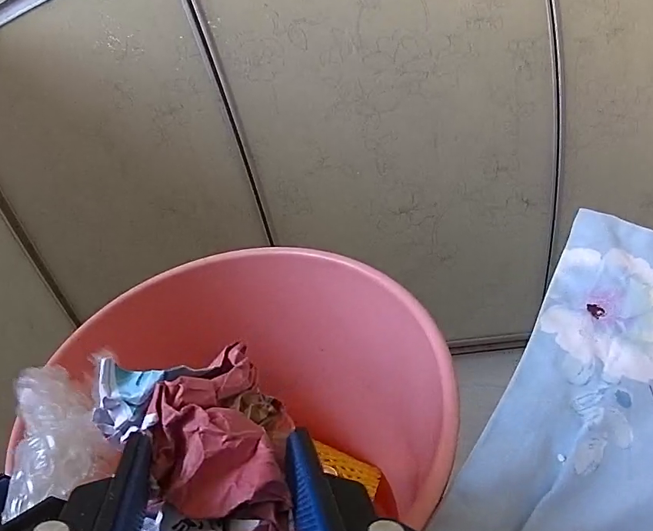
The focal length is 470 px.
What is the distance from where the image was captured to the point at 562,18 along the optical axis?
439mm

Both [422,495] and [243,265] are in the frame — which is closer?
[422,495]

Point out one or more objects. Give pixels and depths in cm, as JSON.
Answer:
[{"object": "crumpled paper wad", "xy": [215, 453], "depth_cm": 10.3}]

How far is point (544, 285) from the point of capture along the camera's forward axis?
66.9 centimetres

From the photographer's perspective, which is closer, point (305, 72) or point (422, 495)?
point (422, 495)

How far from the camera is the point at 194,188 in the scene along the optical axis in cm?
58.4

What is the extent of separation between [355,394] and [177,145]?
1.280ft

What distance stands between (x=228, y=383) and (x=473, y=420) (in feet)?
2.031

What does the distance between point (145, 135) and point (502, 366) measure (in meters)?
0.623

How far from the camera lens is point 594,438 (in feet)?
0.534

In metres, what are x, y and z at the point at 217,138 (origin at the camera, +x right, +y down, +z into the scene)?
(-0.125, -0.153, 0.543)

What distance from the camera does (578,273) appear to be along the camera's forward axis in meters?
0.227

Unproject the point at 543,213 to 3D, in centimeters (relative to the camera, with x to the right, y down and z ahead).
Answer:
(29.8, -7.6, 59.6)

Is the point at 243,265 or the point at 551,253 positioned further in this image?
the point at 551,253

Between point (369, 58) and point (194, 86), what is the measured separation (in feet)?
0.650

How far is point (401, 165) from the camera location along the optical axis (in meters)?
0.566

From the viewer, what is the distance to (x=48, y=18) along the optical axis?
0.431m

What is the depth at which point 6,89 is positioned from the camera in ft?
1.570
